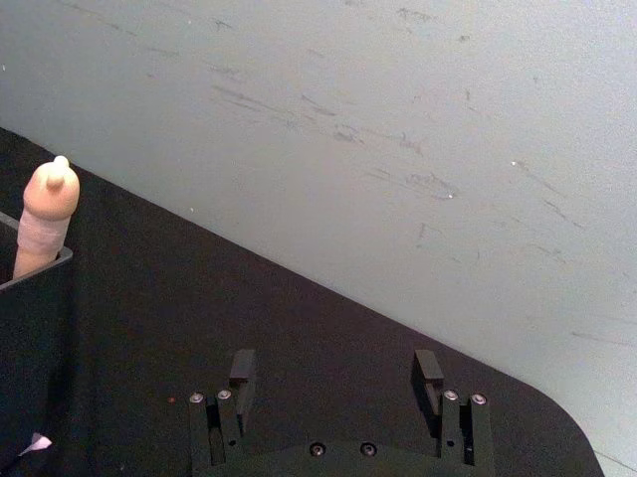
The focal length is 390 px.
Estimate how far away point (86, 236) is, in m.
0.38
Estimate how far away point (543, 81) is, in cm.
32.7
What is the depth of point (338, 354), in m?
0.36
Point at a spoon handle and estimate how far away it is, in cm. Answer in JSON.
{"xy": [47, 215], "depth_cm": 14.3}
